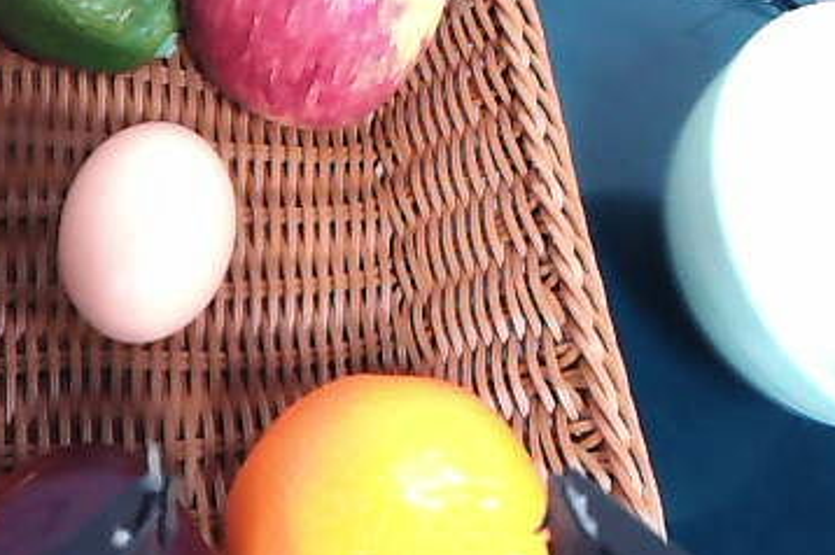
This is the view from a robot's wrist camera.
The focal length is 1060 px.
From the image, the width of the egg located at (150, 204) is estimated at 1.7 inches.
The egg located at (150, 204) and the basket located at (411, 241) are 3.7 inches apart.
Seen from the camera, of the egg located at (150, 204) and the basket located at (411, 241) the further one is the basket.
